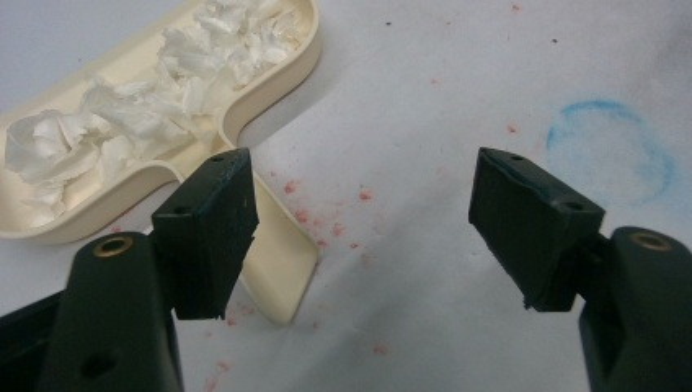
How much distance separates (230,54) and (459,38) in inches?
4.37

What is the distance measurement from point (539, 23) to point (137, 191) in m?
0.204

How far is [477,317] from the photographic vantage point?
12.4 centimetres

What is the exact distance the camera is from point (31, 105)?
0.193 metres

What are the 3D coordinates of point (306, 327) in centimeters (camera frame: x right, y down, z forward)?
(-1.5, 4.8, 13.0)

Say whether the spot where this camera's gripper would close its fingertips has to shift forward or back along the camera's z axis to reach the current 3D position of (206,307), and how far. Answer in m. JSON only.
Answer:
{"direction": "back", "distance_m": 0.028}

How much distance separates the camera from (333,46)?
18.2 centimetres

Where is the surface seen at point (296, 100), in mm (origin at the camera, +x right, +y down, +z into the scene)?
(-24, -46, 171)

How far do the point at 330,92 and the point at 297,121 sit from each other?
22mm

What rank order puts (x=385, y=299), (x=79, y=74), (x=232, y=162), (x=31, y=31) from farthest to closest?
1. (x=31, y=31)
2. (x=79, y=74)
3. (x=385, y=299)
4. (x=232, y=162)

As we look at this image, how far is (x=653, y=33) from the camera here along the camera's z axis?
160 millimetres

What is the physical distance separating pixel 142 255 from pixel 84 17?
0.743 feet

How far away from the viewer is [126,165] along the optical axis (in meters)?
0.166

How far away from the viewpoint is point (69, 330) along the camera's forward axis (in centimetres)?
5.4

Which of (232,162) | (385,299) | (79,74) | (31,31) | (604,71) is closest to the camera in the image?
(232,162)

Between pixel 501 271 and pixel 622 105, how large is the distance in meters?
0.091

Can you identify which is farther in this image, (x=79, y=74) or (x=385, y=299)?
(x=79, y=74)

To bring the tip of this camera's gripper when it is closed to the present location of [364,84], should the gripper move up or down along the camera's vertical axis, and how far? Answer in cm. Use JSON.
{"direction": "up", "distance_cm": 4.9}

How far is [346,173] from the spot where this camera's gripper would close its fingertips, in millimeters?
45

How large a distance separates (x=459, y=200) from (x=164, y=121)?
0.417 feet

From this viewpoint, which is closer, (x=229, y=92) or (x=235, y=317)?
(x=235, y=317)

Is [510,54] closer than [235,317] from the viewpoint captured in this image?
No

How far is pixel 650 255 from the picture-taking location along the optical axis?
0.067m

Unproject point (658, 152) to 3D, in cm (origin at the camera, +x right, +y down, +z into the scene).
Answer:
(12.4, -1.7, 13.9)

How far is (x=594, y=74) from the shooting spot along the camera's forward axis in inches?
6.15

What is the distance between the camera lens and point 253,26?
0.591 feet

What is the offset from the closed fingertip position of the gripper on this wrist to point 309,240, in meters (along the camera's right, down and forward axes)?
(-0.020, 0.023, 0.035)
